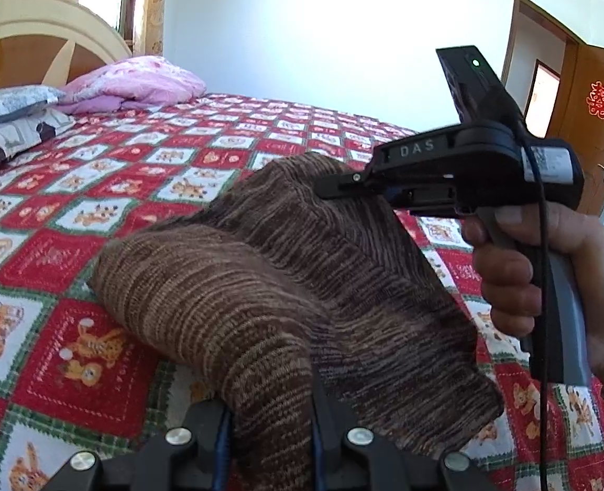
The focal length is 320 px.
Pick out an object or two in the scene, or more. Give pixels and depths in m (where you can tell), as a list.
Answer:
- red checked bedspread (33, 304): 0.179 m
- wooden door (594, 126)
- black cable (541, 357)
- brown striped knit garment (259, 294)
- pink folded quilt (133, 84): 0.886 m

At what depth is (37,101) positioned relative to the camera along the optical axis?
51.3cm

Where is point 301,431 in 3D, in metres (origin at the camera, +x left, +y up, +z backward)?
(-0.001, -0.053, -0.082)

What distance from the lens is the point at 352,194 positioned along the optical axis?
209mm

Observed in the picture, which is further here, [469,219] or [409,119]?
[409,119]

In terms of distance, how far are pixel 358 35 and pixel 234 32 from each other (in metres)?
0.840

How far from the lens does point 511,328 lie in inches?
5.83

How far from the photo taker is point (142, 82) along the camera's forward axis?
2.983ft

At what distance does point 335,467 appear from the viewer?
6.4cm

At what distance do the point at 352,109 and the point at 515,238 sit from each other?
227.0 centimetres

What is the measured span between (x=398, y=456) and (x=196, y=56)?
2.455 meters

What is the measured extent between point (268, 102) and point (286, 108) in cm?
15.3

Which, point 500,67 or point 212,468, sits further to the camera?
point 500,67

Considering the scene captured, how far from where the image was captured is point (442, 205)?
0.213 m

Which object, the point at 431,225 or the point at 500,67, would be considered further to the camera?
the point at 500,67

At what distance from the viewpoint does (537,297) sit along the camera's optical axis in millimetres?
137

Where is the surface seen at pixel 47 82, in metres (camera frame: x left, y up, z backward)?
(0.900, 0.663, -0.795)

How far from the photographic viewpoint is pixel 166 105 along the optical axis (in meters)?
0.940
